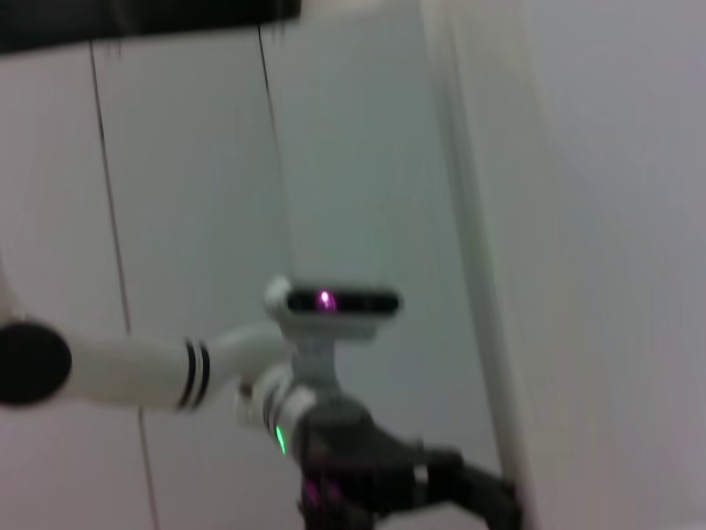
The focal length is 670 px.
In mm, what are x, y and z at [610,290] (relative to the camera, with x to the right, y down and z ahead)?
(331, 31, 889)

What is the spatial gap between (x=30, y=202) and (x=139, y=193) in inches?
8.53

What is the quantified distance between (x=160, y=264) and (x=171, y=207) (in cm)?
12.1

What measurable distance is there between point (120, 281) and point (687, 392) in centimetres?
106.9

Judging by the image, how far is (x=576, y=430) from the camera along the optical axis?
41.64 inches

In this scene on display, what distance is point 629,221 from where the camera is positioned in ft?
2.70

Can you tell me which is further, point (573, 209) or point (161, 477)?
point (161, 477)

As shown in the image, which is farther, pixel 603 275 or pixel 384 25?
pixel 384 25

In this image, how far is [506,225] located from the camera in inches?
47.67

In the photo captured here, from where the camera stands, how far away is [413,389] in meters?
1.38

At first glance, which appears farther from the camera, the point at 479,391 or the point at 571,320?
the point at 479,391

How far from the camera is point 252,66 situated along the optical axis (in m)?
1.42

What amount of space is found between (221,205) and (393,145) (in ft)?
1.26

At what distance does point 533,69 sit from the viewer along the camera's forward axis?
1.02 metres

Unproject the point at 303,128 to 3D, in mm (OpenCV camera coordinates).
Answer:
(-120, -294, 1416)

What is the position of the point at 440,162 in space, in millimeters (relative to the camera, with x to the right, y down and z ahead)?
(169, -219, 1402)

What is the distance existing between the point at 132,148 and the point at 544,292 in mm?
876

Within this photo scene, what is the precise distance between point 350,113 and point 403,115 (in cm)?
11.2

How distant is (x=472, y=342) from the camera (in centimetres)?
138.3

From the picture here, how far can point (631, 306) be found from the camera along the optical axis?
33.33 inches

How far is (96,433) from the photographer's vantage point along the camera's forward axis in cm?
132.8
